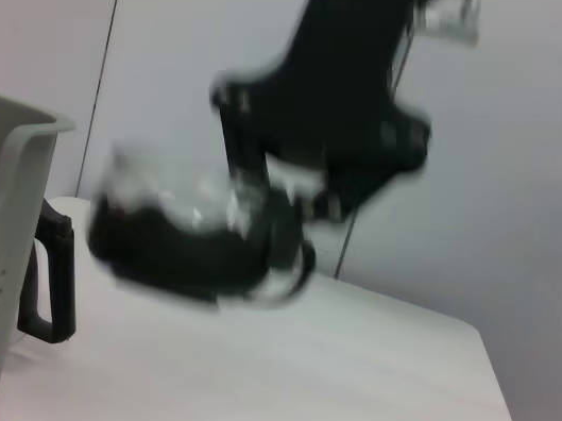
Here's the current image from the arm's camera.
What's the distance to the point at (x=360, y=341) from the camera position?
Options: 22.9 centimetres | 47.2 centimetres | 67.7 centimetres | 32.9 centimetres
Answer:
67.7 centimetres
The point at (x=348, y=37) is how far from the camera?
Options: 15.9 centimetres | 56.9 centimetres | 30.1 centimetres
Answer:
30.1 centimetres
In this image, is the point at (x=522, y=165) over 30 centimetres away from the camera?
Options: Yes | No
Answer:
Yes
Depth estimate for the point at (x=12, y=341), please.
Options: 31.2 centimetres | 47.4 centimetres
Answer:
47.4 centimetres
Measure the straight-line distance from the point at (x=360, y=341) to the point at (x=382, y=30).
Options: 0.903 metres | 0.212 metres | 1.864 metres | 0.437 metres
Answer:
0.437 metres
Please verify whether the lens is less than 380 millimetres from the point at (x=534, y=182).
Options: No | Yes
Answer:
No
